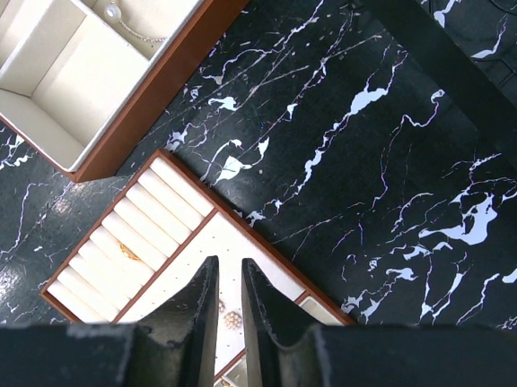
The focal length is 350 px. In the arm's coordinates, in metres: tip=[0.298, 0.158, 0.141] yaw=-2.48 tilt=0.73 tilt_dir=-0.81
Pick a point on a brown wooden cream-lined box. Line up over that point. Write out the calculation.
Brown wooden cream-lined box: pixel (81, 87)
Going straight down, the gripper lands at: (244, 222)
Offset right in the image ≈ -0.125 m
Offset up in the image ≈ 0.101 m
Image right, in the arm's axes = (cos(yaw), sin(yaw)) = (cos(-2.48), sin(-2.48)) = (-0.789, -0.614)
Image up, in the arm's axes = (-sin(yaw), cos(yaw)) = (0.614, -0.789)
Move = offset right · image right + offset up · image up = -0.125 · (-0.789, -0.614) + 0.101 · (0.614, -0.789) = (0.161, -0.003) m
New position = tip + move = (0.298, 0.158) + (0.161, -0.003) = (0.459, 0.155) m
Length of the move = √(0.161² + (-0.003)²) = 0.161 m
Lined up before the move (within 0.02 m)? 0.161 ≥ 0.02, so no
